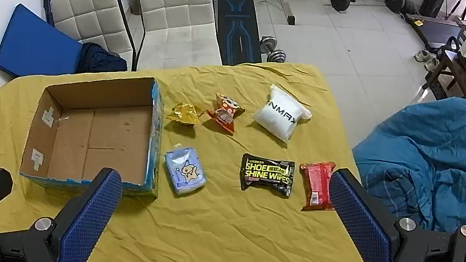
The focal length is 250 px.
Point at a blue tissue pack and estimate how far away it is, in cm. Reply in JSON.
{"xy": [185, 171], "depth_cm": 52.5}
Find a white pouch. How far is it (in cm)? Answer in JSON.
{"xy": [279, 115], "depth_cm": 58.3}
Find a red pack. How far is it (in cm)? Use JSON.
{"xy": [315, 173], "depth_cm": 51.2}
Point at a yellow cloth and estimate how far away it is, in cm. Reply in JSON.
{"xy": [250, 257], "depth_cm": 42.6}
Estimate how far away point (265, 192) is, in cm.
50.9
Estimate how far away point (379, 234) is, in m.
0.07
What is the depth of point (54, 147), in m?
0.56
